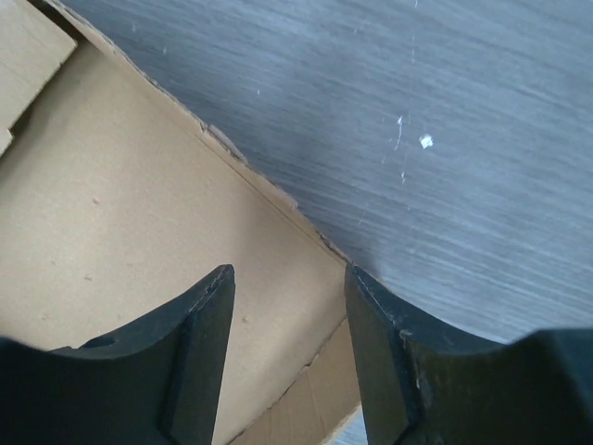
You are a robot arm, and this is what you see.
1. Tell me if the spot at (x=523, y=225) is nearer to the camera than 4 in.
no
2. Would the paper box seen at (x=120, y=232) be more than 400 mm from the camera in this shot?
no
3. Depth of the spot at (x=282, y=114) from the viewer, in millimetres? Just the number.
208
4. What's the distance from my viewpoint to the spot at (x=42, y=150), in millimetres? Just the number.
210
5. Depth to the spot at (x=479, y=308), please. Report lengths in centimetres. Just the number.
22.0
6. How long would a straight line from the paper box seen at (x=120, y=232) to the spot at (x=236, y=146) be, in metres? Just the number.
0.085
